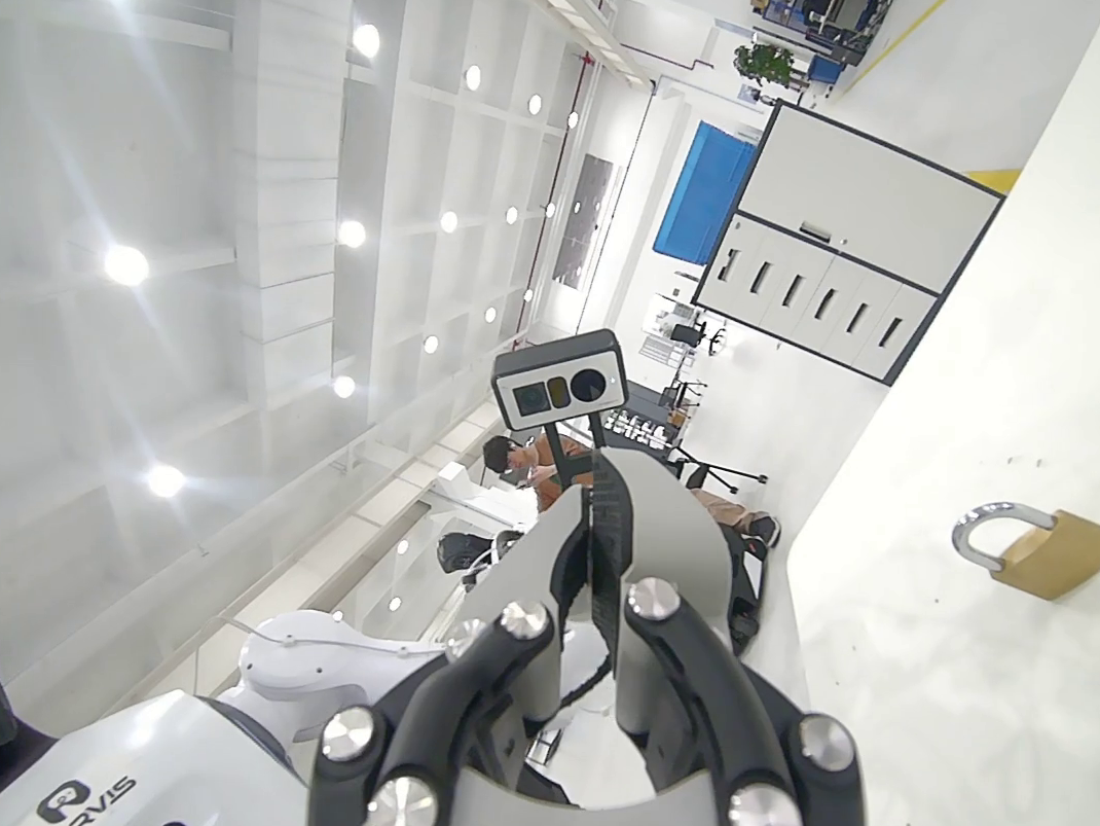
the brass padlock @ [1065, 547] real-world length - 6.3 centimeters
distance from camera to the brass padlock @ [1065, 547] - 21.1 centimeters
